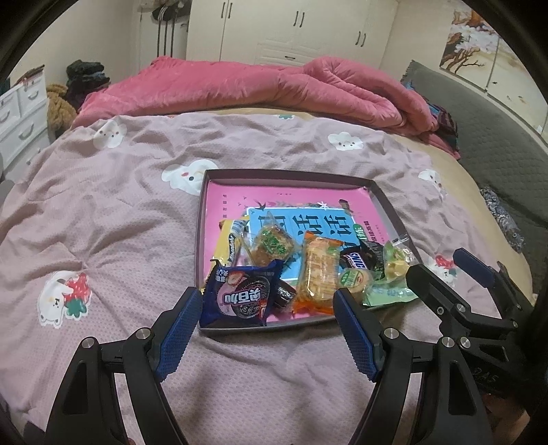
what depth is the surface at (282, 193) at
Measure in centimetres. Just the number.
33.0

Can you measure the blue Oreo pack at (239, 294) to the surface at (252, 296), in centimetres? Just the number. If something is missing from the image, reply skip.
1.2

what is distance of the surface at (377, 344) to the camera
Measure in centimetres. Just the number.
6.8

Point to an orange cracker pack. If something is missing from the image, reply skip.
(318, 270)

